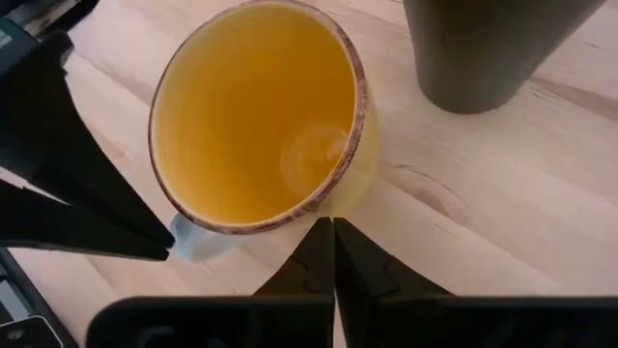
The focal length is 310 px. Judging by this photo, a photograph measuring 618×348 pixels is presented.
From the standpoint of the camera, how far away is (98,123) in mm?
289

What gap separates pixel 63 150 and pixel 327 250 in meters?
0.09

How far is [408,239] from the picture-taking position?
0.18m

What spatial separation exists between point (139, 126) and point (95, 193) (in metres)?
0.19

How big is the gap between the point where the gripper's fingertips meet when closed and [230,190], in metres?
0.07

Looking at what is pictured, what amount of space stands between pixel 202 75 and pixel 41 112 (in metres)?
0.06

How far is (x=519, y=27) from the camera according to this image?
9.6cm

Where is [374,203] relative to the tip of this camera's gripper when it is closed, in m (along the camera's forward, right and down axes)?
(0.082, 0.030, -0.003)

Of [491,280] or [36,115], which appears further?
[491,280]

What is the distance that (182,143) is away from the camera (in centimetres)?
13.9

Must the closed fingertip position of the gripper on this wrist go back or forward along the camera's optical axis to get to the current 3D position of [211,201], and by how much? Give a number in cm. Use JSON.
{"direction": "forward", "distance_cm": 2.5}

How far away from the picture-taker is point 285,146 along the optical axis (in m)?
0.20

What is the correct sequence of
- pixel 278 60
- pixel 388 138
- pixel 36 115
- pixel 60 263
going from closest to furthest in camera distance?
1. pixel 36 115
2. pixel 278 60
3. pixel 388 138
4. pixel 60 263

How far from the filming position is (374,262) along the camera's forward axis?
0.07 metres

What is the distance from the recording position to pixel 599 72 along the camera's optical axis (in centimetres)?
16.4

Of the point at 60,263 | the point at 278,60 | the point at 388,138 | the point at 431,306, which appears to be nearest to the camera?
the point at 431,306

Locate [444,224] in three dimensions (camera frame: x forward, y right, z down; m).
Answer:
(0.176, 0.078, 0.026)

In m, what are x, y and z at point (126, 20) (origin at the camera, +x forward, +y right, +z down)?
(0.300, -0.173, -0.152)

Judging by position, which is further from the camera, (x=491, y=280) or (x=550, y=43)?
(x=491, y=280)

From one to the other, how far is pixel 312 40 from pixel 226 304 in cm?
11.2

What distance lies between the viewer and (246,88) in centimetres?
15.5

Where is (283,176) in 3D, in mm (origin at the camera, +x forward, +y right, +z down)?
(200, -15, -1)

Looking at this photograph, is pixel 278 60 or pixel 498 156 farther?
pixel 498 156

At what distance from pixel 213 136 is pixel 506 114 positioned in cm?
16.0

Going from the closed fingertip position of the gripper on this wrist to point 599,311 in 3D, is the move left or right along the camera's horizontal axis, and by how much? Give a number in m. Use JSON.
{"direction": "right", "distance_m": 0.024}

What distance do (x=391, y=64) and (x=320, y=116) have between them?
62 mm

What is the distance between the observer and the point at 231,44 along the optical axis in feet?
0.44
